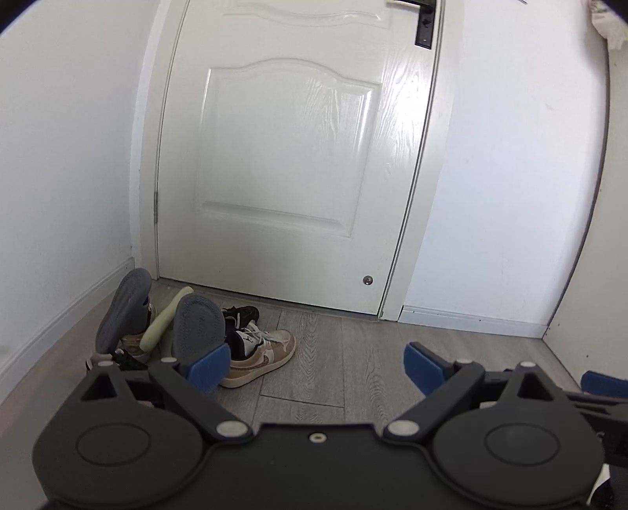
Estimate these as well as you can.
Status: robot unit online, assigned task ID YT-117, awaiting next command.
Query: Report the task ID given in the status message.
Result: YT-117
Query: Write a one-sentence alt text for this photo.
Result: A gripper with blue pads faces a closed white door, with a pile of shoes and slippers on the grey floor to the left.
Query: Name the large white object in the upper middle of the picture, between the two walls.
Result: A door
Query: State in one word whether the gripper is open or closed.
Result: Open
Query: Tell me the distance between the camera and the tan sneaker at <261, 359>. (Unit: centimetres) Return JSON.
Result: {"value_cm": 60.9}
